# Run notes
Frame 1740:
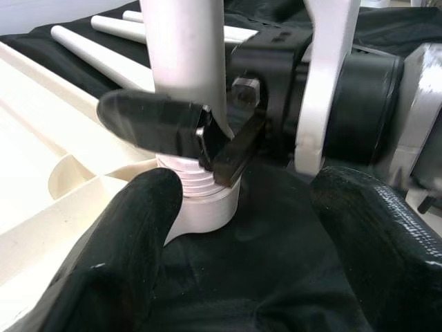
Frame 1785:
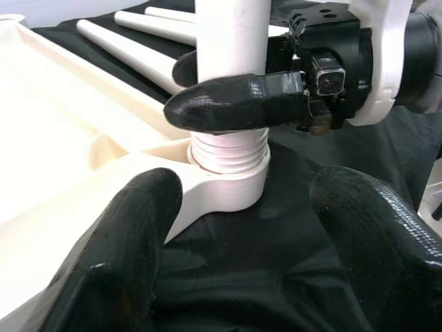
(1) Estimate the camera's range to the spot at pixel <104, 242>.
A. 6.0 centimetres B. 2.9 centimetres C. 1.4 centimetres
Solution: A
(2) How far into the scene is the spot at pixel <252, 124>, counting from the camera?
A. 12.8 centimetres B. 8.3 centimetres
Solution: A
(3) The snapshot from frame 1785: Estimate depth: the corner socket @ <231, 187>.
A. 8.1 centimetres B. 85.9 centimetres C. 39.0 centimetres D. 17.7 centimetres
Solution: D
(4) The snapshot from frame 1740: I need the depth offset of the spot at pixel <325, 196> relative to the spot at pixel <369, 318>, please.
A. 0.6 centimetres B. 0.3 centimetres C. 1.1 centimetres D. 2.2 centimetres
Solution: D
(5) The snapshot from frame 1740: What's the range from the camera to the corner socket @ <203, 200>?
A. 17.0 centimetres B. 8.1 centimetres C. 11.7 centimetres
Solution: A
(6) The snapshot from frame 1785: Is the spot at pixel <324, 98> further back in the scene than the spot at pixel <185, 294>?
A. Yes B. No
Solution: B
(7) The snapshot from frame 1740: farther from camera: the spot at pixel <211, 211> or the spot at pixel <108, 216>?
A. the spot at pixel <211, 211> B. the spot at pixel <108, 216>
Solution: A
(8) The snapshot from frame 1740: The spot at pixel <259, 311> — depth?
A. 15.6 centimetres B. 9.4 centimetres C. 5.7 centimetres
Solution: A
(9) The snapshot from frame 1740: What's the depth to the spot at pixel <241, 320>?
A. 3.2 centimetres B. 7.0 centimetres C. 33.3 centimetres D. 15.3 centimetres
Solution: D
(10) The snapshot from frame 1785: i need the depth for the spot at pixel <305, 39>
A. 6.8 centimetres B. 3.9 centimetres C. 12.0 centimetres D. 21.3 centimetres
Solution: C
